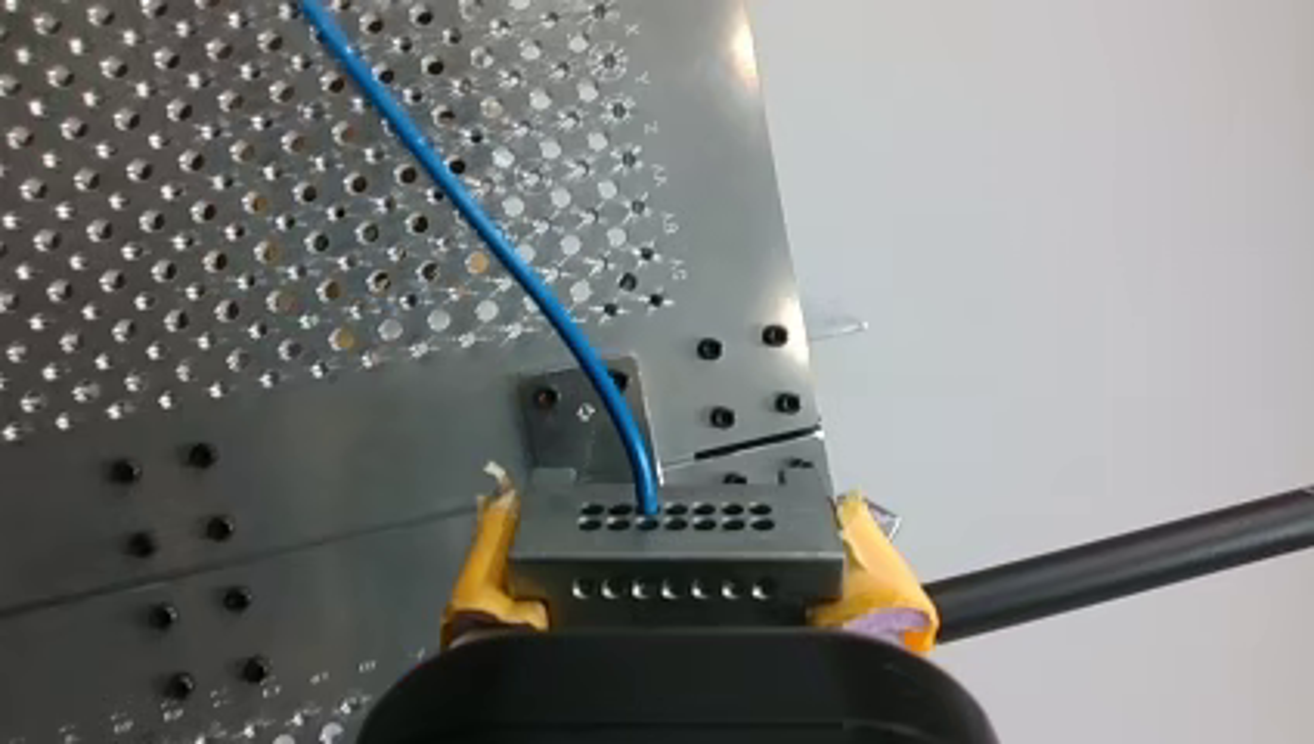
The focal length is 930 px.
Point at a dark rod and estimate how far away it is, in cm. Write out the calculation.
Position in the image: (987, 599)
Edge pixels: (1119, 538), (1133, 592)
Size in pixels = √((1133 - 1119)² + (592 - 538)²) = 56 px
Real size ≈ 2.7 cm
Depth = focal length · real size / size in pixels = 930 · 2.7 / 56 = 44.8 cm
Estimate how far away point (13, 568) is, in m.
0.37
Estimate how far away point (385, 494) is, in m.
0.39
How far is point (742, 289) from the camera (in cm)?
40.3
